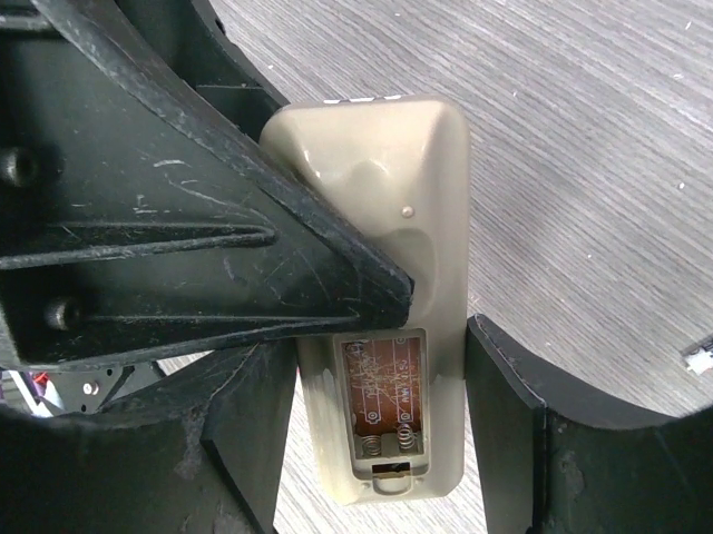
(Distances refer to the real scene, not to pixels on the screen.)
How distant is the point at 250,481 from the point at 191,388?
0.025 m

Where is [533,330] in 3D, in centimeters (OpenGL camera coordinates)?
(9.2, -3.3, -24.4)

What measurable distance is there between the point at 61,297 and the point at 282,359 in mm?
50

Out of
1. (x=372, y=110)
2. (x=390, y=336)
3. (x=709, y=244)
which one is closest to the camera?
(x=372, y=110)

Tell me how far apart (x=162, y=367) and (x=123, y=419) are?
321mm

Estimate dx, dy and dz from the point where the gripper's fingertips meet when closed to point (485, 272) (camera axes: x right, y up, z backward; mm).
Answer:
(62, 15, -109)

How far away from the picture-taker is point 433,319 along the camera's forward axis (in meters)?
0.123

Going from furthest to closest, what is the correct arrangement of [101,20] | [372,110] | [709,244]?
[709,244] > [372,110] > [101,20]

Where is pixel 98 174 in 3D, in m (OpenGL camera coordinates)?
(-0.049, 0.018, -0.095)

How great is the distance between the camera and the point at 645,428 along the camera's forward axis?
0.043 metres

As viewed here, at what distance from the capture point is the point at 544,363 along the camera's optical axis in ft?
0.323

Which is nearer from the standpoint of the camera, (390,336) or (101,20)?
(101,20)

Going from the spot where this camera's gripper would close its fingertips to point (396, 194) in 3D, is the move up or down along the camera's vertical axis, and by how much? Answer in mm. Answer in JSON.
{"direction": "up", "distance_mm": 33}

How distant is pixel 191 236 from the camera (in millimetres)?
98

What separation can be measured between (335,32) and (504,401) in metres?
0.283

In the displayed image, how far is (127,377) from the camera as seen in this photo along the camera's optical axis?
0.363m

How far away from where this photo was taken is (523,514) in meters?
0.083

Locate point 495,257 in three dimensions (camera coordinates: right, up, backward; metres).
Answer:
(0.075, 0.005, -0.256)

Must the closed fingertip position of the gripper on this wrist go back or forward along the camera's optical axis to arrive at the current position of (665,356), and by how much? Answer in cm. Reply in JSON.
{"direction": "forward", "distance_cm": 6.7}

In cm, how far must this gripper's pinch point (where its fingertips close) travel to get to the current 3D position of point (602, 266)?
14.2

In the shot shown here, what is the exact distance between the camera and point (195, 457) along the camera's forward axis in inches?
2.77

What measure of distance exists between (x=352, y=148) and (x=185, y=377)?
5.7 cm

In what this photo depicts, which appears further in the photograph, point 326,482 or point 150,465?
point 326,482

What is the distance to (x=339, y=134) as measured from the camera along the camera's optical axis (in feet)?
0.346

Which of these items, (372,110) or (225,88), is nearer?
(372,110)

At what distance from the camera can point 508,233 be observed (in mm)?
253

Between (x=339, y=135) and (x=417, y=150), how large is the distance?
1.7 cm
